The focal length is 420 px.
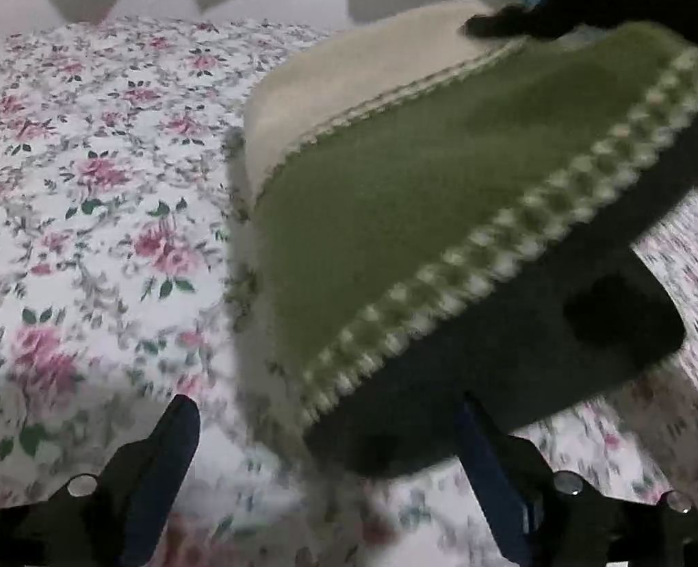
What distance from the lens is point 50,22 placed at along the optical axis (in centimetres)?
51.0

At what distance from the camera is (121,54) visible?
1.323 feet

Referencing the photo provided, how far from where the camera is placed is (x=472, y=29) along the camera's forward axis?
178 millimetres

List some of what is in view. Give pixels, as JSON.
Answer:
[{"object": "small knit sweater", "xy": [425, 202]}]

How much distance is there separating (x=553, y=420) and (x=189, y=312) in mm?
191

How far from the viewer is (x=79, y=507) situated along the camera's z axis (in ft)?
0.197

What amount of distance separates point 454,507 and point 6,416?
0.189m

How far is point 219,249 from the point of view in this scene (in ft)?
0.752

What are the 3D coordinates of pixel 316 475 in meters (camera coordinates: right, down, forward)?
(-0.012, 0.072, 0.146)

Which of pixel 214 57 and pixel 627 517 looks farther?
pixel 214 57

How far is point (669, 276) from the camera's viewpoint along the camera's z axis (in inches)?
13.68

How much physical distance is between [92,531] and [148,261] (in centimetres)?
17.5

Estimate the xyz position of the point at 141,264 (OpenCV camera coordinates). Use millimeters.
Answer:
(-111, -11, 207)

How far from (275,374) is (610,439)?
0.601 ft

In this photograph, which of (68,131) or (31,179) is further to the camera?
(68,131)

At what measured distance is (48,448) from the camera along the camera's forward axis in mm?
123

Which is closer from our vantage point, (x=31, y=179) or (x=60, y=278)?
(x=60, y=278)

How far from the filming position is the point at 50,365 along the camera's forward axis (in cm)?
15.0
